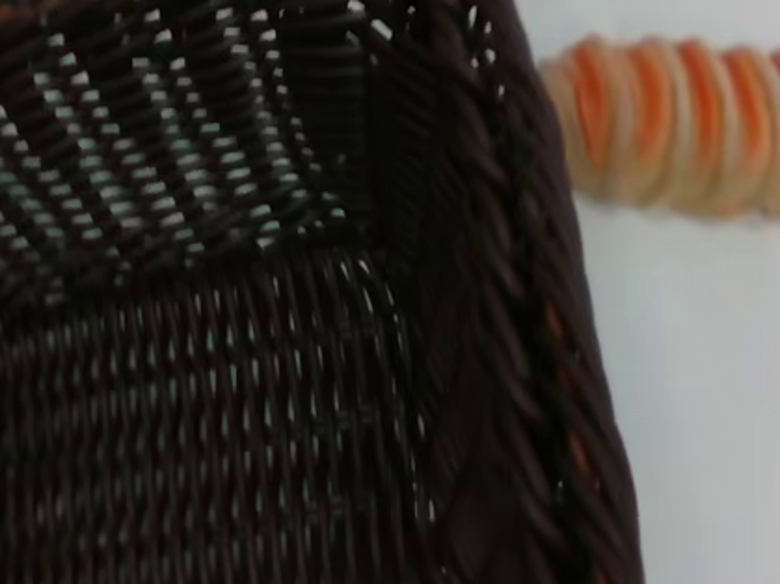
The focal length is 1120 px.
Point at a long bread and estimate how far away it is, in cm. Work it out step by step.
Location: (715, 123)
Opposite edges: (700, 216), (704, 41)
Apparent size = sqrt((704 - 700)^2 + (216 - 41)^2) = 175 px
True size ≈ 6.2 cm
Distance = focal length * true size / apparent size = 1120 * 6.2 / 175 = 39.7 cm
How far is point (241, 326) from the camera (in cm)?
37.7
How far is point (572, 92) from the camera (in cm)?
40.1
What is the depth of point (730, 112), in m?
0.391
